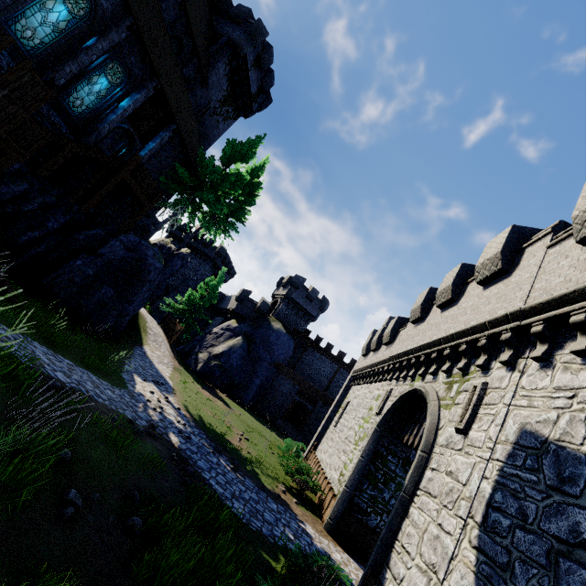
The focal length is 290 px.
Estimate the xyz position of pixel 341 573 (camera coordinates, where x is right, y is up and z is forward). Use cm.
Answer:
(105, -611, 638)

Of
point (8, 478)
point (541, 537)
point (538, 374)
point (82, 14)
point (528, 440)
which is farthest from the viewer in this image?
point (82, 14)

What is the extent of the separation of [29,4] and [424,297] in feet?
69.2

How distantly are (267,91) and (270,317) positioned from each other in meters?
26.1

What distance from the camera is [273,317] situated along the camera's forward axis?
129 ft

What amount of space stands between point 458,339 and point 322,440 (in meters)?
17.3

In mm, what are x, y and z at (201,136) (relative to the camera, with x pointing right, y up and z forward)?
(-8604, 14744, 27672)

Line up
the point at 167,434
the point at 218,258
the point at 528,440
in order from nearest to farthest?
the point at 528,440
the point at 167,434
the point at 218,258

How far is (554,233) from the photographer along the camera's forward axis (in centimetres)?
817

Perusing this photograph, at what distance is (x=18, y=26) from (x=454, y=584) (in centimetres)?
2195

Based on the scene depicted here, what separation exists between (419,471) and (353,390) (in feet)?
52.3

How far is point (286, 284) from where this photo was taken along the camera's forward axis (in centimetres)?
4222

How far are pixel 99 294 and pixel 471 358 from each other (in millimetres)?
18560

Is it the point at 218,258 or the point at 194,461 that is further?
the point at 218,258

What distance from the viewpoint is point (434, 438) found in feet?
28.2

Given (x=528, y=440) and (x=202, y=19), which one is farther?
(x=202, y=19)

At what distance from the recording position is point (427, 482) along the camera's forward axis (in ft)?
25.6

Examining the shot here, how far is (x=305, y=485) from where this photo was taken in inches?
576

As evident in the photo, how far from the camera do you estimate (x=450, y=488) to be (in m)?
6.82

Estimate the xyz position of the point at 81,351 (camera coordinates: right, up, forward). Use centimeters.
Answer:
(-894, -246, 1241)

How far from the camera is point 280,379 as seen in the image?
3359 cm

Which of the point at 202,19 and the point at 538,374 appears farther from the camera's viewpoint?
the point at 202,19

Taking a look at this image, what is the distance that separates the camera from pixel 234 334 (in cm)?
3462
